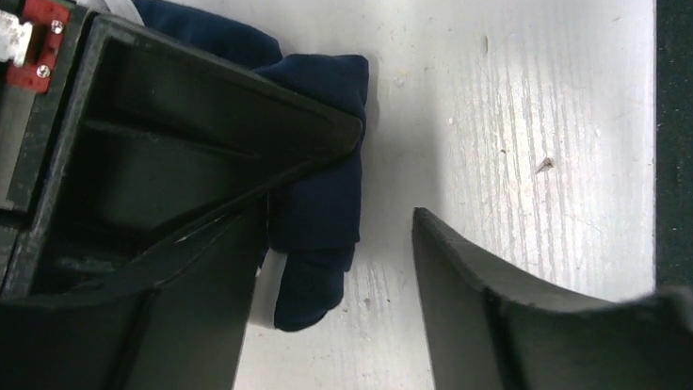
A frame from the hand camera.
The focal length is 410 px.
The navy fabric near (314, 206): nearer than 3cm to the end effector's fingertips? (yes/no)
yes
